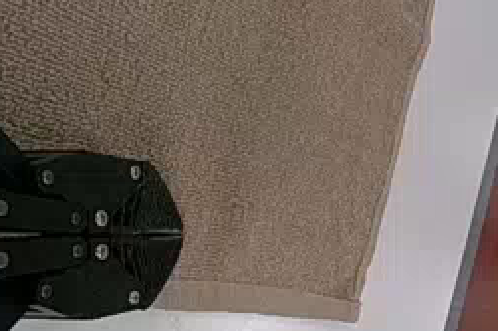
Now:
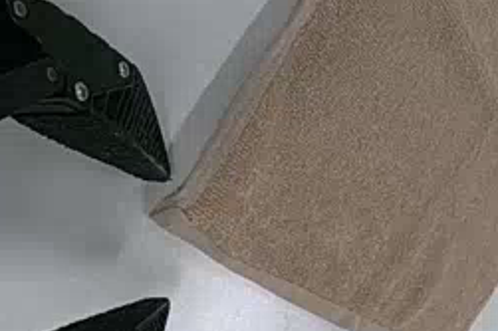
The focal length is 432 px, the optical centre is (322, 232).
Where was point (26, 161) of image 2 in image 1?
out of view
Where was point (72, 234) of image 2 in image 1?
out of view
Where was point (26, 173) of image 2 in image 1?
out of view
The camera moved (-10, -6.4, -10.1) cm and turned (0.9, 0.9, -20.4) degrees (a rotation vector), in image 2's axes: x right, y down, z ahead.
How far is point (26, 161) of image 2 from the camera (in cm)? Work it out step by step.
Same point in image 1: out of view, so can't triangulate
Estimated depth ~ 17.2 cm
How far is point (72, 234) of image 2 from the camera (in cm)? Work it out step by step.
Same point in image 1: out of view, so can't triangulate
Estimated depth ~ 19.2 cm
